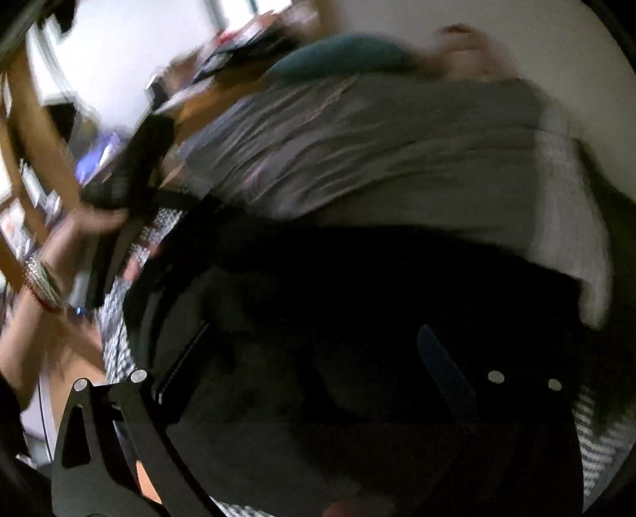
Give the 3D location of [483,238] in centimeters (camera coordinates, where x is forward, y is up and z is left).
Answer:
(23.8, 2.3, -19.6)

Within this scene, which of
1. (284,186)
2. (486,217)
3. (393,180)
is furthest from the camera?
(284,186)

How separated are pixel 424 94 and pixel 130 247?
59.3cm

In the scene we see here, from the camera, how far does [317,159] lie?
374mm

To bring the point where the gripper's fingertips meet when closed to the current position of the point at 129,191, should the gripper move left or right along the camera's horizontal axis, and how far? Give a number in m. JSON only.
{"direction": "left", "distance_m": 0.130}

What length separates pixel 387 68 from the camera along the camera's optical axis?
473 millimetres

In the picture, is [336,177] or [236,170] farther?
[236,170]

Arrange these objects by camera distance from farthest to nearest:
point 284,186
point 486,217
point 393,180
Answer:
point 284,186 > point 393,180 > point 486,217

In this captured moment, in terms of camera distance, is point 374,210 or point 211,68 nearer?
point 374,210

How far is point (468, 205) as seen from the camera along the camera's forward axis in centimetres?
25.7

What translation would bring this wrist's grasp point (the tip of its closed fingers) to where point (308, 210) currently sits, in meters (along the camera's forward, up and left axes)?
(0.231, 0.107, 0.014)

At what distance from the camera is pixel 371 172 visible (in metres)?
0.32

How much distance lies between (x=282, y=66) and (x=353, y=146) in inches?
18.72

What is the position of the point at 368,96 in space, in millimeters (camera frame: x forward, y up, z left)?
(441, 354, -112)

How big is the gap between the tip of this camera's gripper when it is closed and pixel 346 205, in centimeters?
22.9

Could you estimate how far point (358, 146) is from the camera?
353mm

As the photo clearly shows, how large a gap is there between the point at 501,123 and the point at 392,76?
0.967 feet

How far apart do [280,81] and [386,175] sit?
1.752 ft

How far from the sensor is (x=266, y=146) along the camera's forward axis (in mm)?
449

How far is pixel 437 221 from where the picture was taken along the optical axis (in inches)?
10.62

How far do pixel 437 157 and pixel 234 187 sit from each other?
1.235 feet

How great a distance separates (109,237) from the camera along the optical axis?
5.36 inches

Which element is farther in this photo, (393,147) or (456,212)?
(393,147)

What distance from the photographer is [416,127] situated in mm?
361

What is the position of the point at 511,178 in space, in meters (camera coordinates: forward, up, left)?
(0.248, 0.111, -0.272)

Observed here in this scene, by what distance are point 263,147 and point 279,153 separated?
0.177ft
